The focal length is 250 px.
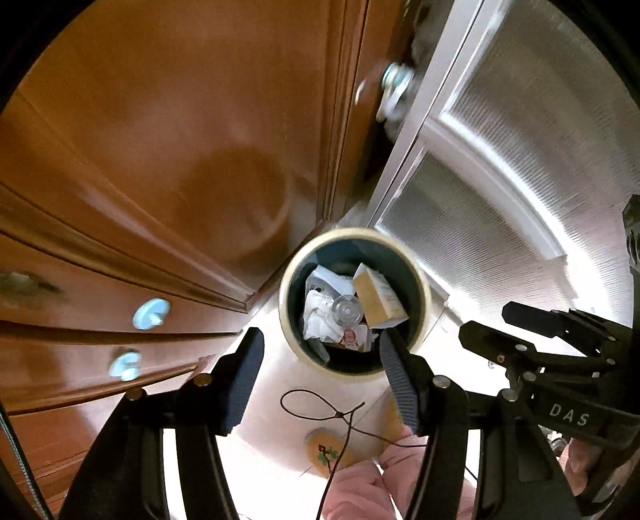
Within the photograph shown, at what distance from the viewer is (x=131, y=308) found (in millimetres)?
158

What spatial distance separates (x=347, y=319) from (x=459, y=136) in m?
0.342

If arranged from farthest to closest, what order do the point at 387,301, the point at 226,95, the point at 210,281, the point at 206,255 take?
1. the point at 387,301
2. the point at 210,281
3. the point at 206,255
4. the point at 226,95

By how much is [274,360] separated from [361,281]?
284 mm

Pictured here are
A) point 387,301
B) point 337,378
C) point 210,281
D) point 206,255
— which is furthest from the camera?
point 387,301

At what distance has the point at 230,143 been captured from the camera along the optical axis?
0.144 meters

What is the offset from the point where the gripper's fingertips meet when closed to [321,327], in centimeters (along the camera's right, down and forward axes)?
(0.4, 6.4, 29.8)

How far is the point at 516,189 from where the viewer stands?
199 millimetres

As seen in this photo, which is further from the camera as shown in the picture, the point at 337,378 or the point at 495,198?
the point at 337,378

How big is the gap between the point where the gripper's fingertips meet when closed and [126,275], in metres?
0.141

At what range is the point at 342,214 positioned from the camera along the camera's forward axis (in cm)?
58.3

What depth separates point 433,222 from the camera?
14.78 inches

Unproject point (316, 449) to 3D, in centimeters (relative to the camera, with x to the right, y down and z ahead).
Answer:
(-0.6, 42.0, 47.2)

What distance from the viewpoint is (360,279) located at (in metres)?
0.458

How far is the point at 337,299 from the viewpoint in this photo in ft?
1.469

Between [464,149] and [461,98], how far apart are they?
0.198 ft

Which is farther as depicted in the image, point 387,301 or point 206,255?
point 387,301

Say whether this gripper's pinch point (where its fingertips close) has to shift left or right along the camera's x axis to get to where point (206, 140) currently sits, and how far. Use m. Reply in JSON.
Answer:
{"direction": "left", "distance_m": 0.069}

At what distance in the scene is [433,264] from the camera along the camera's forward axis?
476mm

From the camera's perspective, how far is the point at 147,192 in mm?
113

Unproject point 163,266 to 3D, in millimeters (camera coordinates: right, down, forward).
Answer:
(-128, -4, 174)

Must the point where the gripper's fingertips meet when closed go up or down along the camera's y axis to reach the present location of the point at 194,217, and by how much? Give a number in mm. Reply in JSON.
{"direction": "up", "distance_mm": 77}

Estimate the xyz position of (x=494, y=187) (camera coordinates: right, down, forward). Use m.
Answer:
(0.203, -0.098, 0.221)

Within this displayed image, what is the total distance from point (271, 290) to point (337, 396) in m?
0.302

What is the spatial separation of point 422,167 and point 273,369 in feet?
1.696

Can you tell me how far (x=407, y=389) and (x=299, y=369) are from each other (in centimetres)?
51.9

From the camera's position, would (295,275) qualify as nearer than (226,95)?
No
